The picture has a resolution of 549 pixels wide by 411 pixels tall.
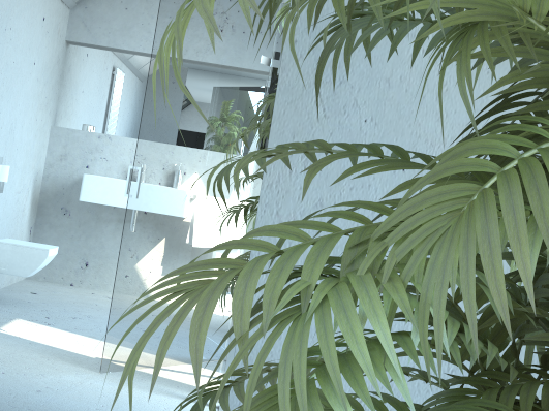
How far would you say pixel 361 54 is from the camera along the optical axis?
76.2 inches

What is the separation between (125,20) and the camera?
76.1 inches

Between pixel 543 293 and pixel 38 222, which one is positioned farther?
pixel 38 222

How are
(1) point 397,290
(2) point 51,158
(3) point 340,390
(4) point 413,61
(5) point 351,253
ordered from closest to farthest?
(3) point 340,390 → (1) point 397,290 → (5) point 351,253 → (4) point 413,61 → (2) point 51,158

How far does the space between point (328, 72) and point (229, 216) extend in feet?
1.21

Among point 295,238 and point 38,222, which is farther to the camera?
point 38,222

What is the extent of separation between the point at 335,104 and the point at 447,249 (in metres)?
1.28

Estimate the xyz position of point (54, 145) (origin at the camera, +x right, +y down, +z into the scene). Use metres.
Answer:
(-0.47, -0.13, 1.93)

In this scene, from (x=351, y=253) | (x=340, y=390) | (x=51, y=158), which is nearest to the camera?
(x=340, y=390)

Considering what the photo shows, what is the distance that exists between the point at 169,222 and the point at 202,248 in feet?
0.29

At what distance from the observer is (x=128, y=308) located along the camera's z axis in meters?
1.95

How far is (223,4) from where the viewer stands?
194 centimetres

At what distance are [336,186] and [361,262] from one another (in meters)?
1.21

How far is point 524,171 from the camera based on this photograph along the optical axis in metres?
0.69

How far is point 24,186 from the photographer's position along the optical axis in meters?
1.94

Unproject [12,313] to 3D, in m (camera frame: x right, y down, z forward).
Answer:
(-0.56, 0.23, 1.94)

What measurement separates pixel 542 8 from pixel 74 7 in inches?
54.1

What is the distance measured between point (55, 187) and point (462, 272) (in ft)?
4.64

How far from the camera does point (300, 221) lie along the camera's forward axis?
79 cm

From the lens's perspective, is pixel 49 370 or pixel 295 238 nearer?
pixel 295 238

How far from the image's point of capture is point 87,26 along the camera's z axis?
1.93 metres

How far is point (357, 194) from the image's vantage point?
194 centimetres

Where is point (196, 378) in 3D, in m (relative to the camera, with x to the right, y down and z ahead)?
(-0.06, 0.13, 0.67)
